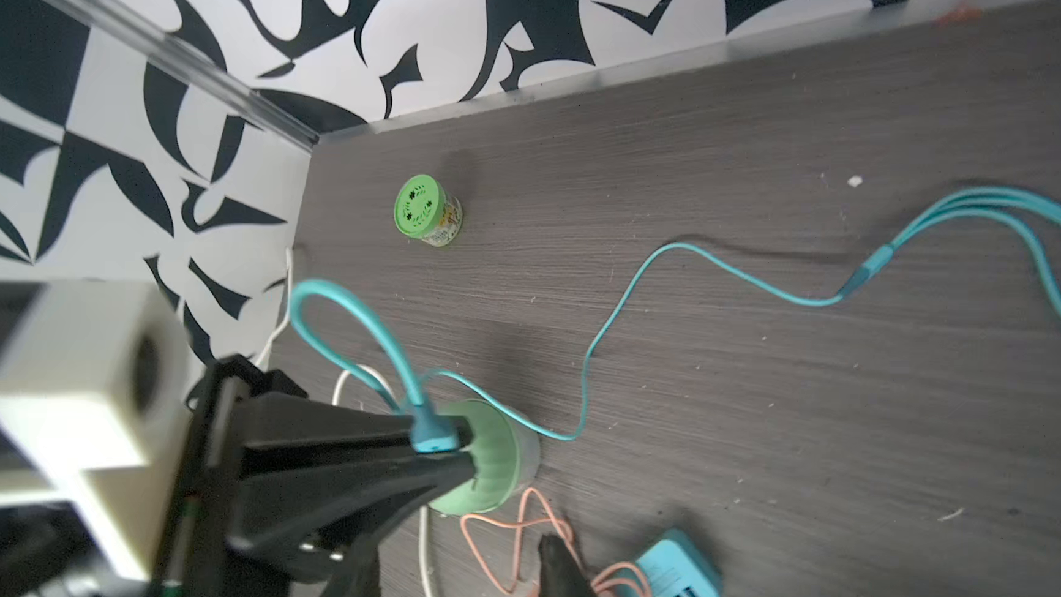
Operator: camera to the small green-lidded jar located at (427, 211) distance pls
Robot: 463 millimetres
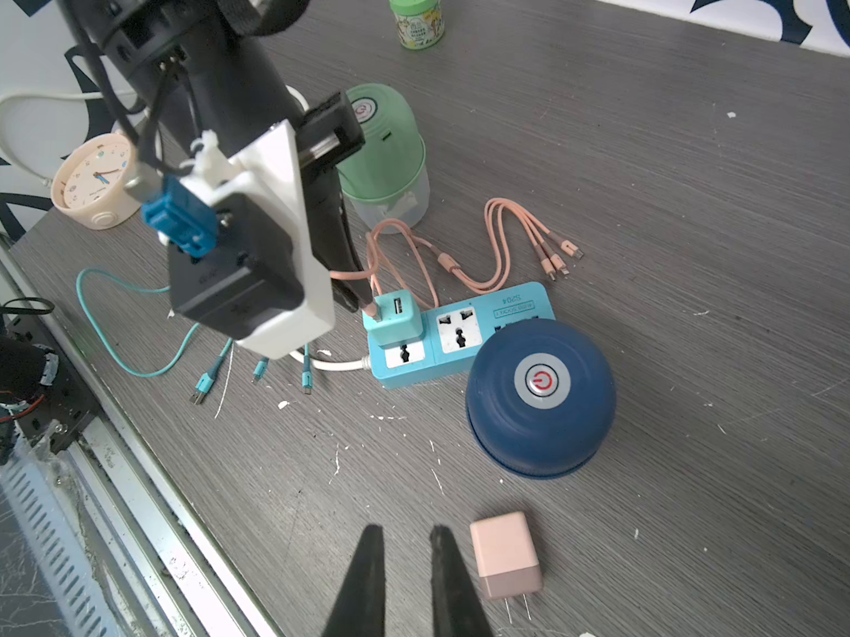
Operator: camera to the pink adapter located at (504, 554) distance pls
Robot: 253 millimetres
